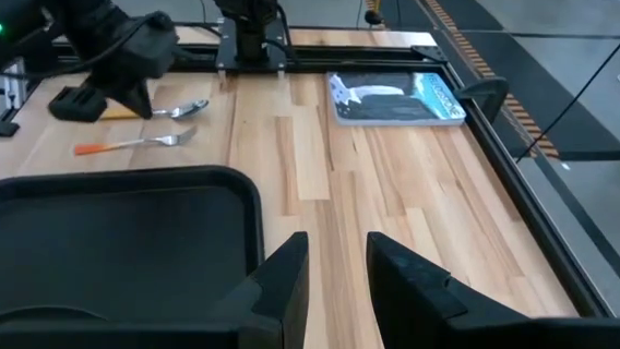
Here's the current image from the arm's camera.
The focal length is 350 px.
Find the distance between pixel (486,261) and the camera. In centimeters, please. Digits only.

42

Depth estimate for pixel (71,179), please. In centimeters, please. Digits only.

43

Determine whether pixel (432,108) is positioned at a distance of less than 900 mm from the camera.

Yes

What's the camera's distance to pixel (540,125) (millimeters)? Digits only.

2075

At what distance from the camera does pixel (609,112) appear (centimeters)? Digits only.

225

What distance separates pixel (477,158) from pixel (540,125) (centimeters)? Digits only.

191

